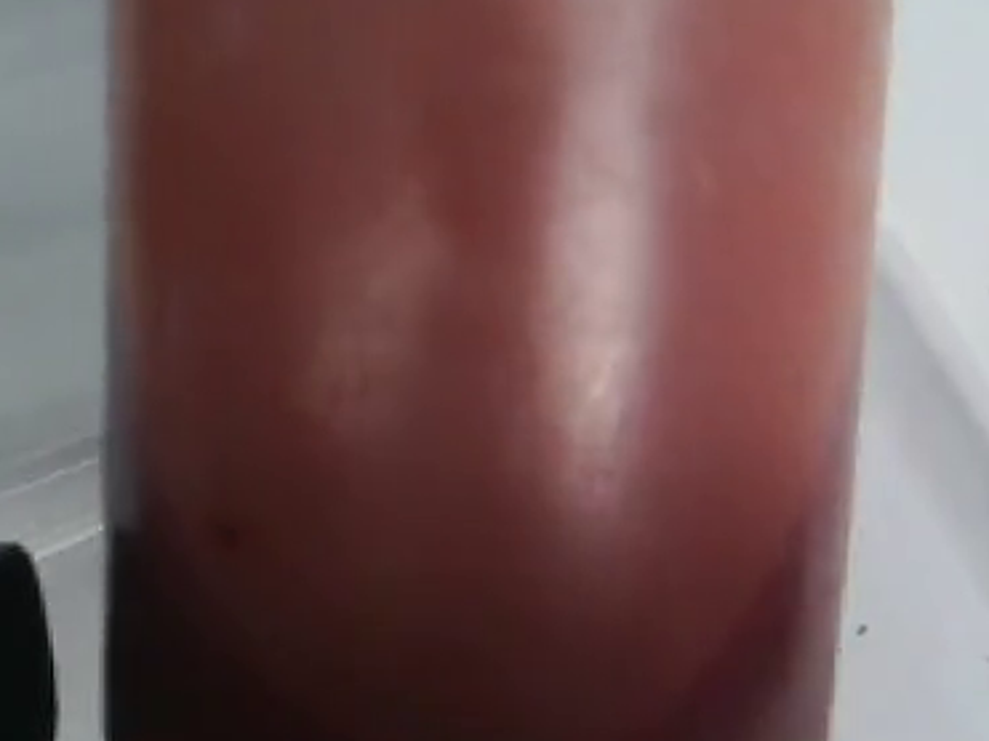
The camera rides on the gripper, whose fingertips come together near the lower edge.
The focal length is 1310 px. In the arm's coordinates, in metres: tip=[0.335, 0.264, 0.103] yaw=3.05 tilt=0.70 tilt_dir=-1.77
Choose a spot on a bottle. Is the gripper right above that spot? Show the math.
Bottle: at (499, 59)
Going straight down, the gripper lands at: (584, 706)
Error right in the picture ≈ -0.012 m
Error up in the picture ≈ 0.036 m
Picture right, in the arm's axes = (cos(yaw), sin(yaw)) = (cos(3.05), sin(3.05)) = (-0.996, 0.091)
Picture up, in the arm's axes = (-sin(yaw), cos(yaw)) = (-0.091, -0.996)
Move = error right · picture right + error up · picture up = -0.012 · (-0.996, 0.091) + 0.036 · (-0.091, -0.996) = (0.009, -0.037) m
Goal = tip + move = (0.335, 0.264) + (0.009, -0.037) = (0.344, 0.227) m
Length of the move = √(0.009² + (-0.037)²) = 0.038 m
Lined up (within 0.02 m)? 0.038 ≥ 0.02, so no
